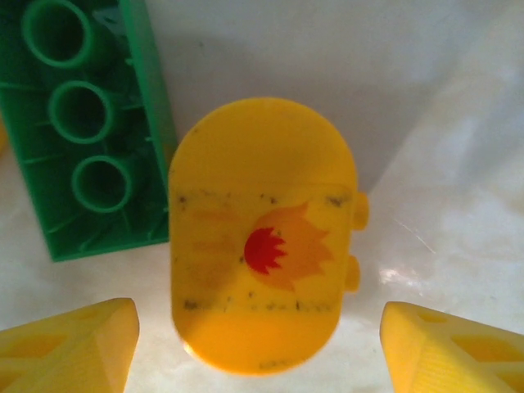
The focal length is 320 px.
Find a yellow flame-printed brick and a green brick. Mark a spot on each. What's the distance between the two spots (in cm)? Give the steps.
Yellow flame-printed brick: at (262, 230), depth ≈ 6.6 cm
Green brick: at (83, 123), depth ≈ 7.3 cm
Gap across the image ≈ 4.7 cm
Depth gap = 7.3 - 6.6 = 0.7 cm
Straight-line distance = √(gap across the image² + depth gap²) = √(4.7² + 0.7²) = 4.8 cm
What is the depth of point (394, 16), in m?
0.087
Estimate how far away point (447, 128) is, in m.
0.095
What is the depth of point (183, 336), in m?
0.071
